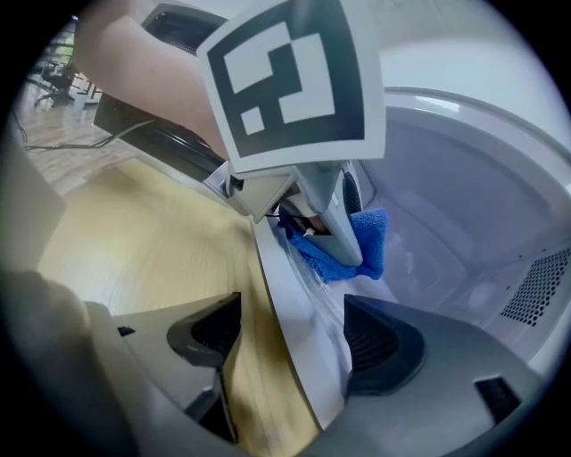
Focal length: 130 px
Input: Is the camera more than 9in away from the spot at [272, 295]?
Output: No
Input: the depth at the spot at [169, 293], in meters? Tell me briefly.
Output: The distance from the camera to the spot at [169, 293] is 0.079m.
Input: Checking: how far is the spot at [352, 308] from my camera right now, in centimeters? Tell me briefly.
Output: The spot at [352, 308] sits 5.3cm from the camera.
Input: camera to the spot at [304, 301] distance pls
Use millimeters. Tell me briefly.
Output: The z-distance from the camera to the spot at [304, 301] is 98mm.
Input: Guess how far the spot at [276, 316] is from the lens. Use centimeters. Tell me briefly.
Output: The depth of the spot at [276, 316] is 12.3cm.
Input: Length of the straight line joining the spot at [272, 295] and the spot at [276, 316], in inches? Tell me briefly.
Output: Straight-line distance, the spot at [272, 295] to the spot at [276, 316]: 1.0in.
